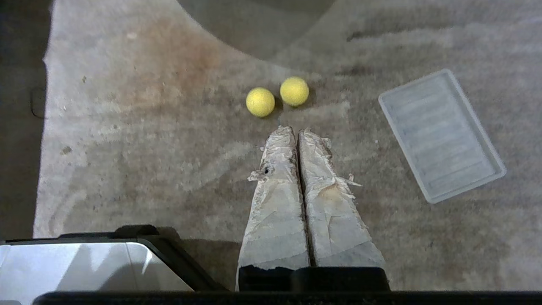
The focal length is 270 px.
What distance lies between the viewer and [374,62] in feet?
2.20

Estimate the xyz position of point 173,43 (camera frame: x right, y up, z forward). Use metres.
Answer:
(-0.262, 0.301, 0.729)

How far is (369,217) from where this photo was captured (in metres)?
0.61

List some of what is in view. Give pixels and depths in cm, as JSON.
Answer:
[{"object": "whitish ribbed lid", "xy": [441, 135], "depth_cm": 62.6}]

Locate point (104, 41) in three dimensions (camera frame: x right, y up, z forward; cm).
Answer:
(-46.0, 31.7, 74.9)

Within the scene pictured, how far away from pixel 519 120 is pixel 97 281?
88.5cm

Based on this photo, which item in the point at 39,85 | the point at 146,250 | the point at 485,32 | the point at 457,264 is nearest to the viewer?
the point at 146,250

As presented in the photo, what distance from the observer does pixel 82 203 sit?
68.0 centimetres

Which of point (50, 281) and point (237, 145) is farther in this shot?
point (237, 145)

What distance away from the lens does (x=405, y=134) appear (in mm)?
634

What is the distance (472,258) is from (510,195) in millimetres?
163

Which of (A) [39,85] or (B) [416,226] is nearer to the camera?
(B) [416,226]

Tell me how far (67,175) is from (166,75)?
1.180ft

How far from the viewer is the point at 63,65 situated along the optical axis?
74.8 centimetres

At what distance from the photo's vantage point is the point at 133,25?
74.9 centimetres

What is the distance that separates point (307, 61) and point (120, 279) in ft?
1.94

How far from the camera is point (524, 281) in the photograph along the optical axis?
56.7cm

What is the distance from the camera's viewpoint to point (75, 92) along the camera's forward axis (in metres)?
0.73
